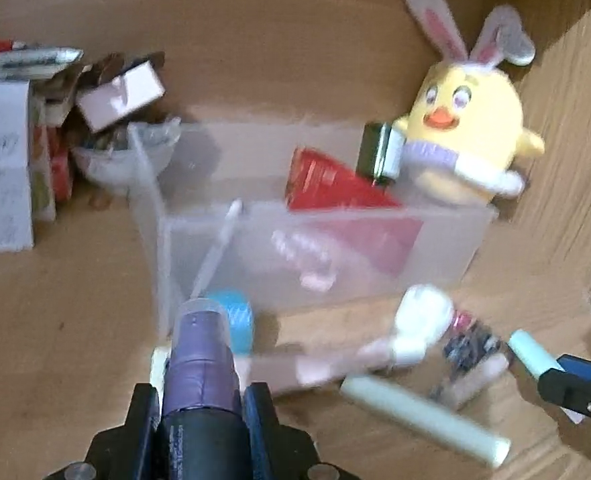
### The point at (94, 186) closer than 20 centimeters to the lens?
no

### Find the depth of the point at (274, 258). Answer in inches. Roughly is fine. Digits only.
9

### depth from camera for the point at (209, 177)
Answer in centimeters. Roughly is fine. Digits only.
36

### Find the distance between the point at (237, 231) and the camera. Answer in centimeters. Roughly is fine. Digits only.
21

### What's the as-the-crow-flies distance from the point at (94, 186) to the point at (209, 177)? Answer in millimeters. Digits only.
116

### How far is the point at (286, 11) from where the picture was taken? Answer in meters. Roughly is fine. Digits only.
0.41

